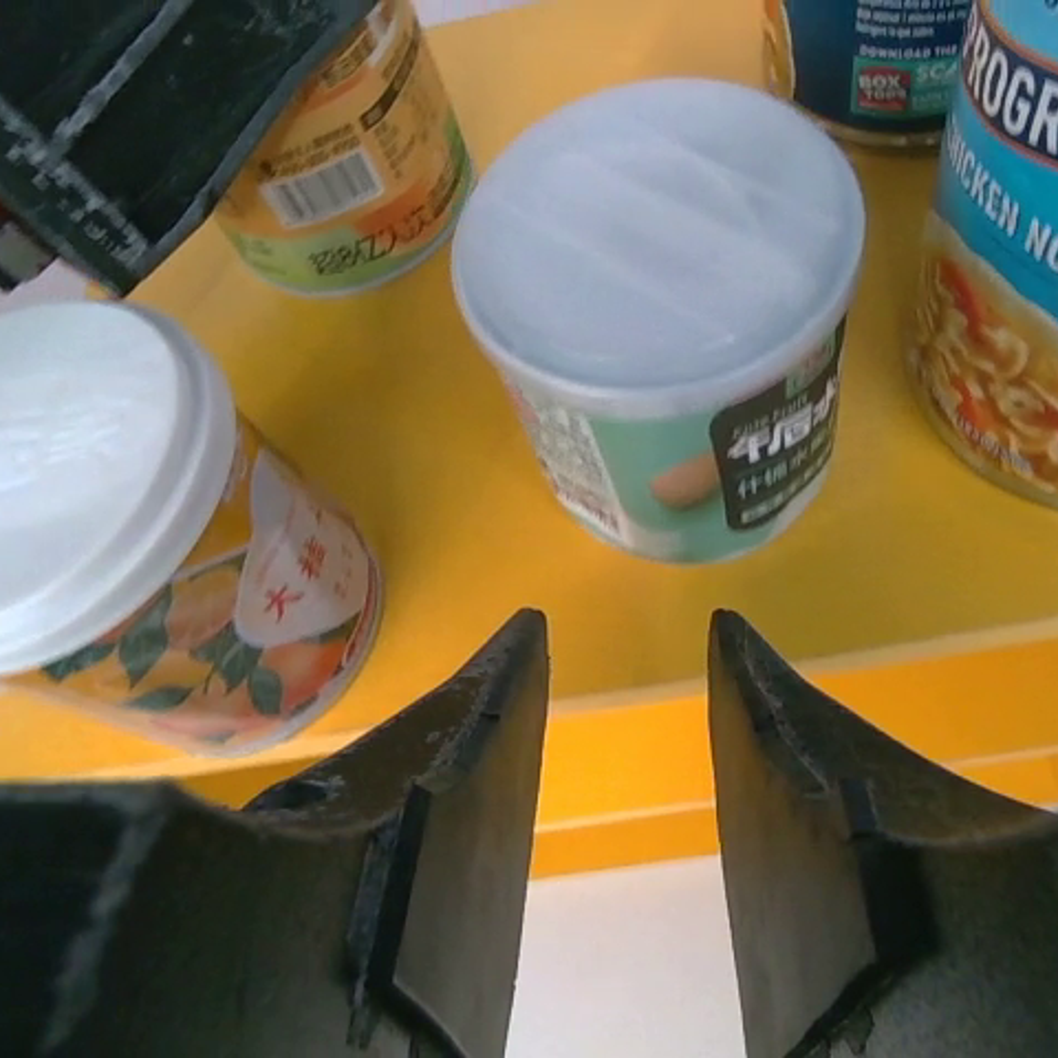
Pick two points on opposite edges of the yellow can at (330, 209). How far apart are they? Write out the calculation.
Actual span ≈ 6.9 cm
Edges: (270, 278), (442, 86)
Span in pixels = √((442 − 270)² + (278 − 86)²) = 258 px
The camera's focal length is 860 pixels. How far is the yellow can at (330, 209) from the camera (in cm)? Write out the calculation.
Depth = focal length × actual span ÷ span in pixels = 860 × 6.9 ÷ 258 = 23.0 cm
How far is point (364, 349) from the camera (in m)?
0.230
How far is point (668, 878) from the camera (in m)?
0.488
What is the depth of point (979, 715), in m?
0.319
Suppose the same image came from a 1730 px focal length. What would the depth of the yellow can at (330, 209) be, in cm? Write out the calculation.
Depth = focal length × actual span ÷ span in pixels = 1730 × 6.9 ÷ 258 = 46.3 cm
